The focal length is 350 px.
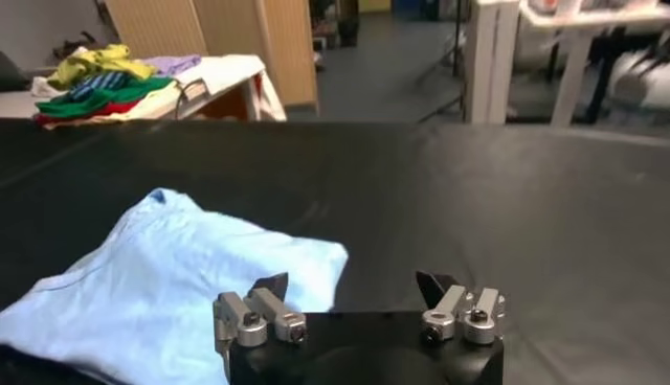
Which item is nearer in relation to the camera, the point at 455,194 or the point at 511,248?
the point at 511,248

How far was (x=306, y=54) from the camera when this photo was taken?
2.61 meters

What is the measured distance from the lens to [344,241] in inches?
14.87

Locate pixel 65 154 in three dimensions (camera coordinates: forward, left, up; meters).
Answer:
(0.690, 0.550, 0.088)

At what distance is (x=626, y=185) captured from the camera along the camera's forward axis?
1.288 feet

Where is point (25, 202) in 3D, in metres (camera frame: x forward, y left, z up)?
(0.545, 0.498, -0.008)

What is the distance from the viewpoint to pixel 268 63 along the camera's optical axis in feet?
7.33

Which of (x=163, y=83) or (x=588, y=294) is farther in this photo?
(x=163, y=83)

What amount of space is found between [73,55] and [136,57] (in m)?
1.66

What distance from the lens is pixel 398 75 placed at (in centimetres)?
349.1

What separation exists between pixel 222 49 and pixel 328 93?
121.0 centimetres

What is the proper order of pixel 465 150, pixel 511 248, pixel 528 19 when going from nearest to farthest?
pixel 511 248 → pixel 465 150 → pixel 528 19

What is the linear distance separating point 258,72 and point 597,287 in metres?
1.19

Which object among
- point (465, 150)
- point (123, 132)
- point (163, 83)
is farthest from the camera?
point (163, 83)

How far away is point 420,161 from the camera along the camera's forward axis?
49.0cm

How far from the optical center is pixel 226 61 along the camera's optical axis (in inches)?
47.11

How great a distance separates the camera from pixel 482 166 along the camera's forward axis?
0.46 metres

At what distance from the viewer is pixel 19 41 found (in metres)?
2.92

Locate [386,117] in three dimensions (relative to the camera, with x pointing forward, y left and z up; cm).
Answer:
(266.2, -38.3, 61.8)

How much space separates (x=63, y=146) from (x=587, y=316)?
0.93 meters

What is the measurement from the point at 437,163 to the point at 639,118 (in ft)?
7.96

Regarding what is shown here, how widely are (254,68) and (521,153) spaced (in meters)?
0.99

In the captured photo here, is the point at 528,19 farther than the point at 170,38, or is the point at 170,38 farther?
the point at 170,38
